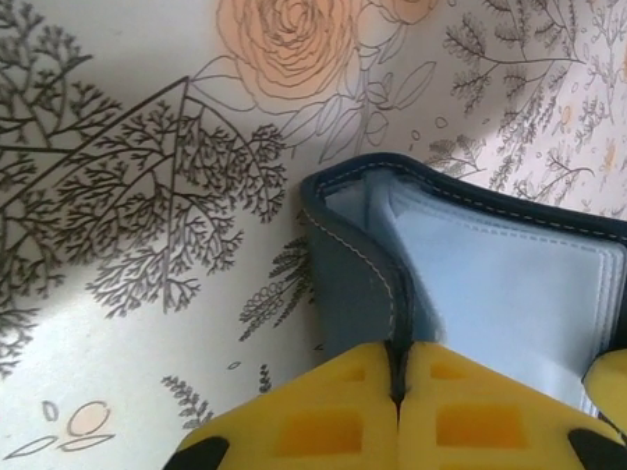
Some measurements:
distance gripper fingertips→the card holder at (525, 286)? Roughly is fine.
The separation between the fingertips and the card holder at (525, 286) measures 4 centimeters.
